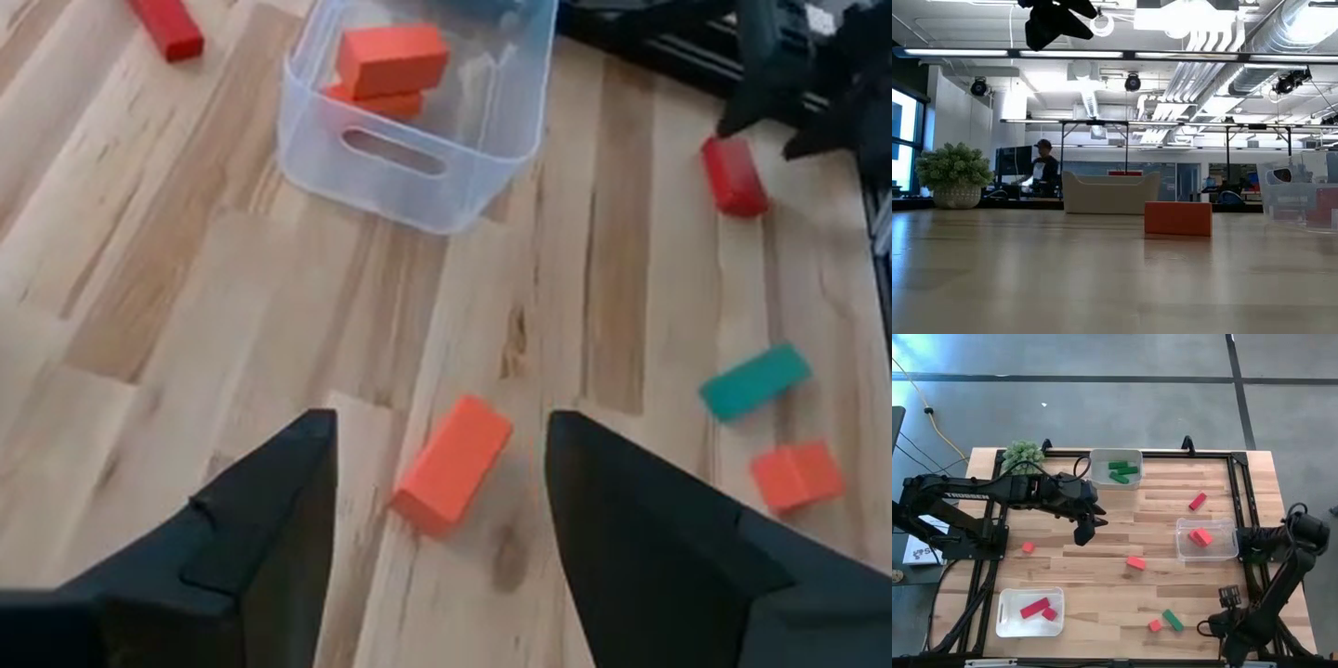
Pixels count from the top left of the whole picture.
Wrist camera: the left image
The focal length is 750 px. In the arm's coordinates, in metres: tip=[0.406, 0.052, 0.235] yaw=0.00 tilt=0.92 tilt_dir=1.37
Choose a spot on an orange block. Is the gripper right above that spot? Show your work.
Orange block: pixel (451, 464)
Where the gripper would land: (264, 657)
Offset right in the image ≈ 0.076 m
Offset up in the image ≈ 0.082 m
Image right, in the arm's axes = (cos(yaw), sin(yaw)) = (cos(0.00), sin(0.00)) = (1.000, 0.000)
Image up, in the arm's axes = (-sin(yaw), cos(yaw)) = (0.000, 1.000)
Move = offset right * image right + offset up * image up = 0.076 * (1.000, 0.000) + 0.082 * (0.000, 1.000) = (0.076, 0.082) m
Target = tip + move = (0.406, 0.052) + (0.076, 0.082) = (0.482, 0.134) m
Length of the move = sqrt(0.076^2 + 0.082^2) = 0.112 m
Lined up (within 0.02 m)? 0.112 >= 0.02, so no
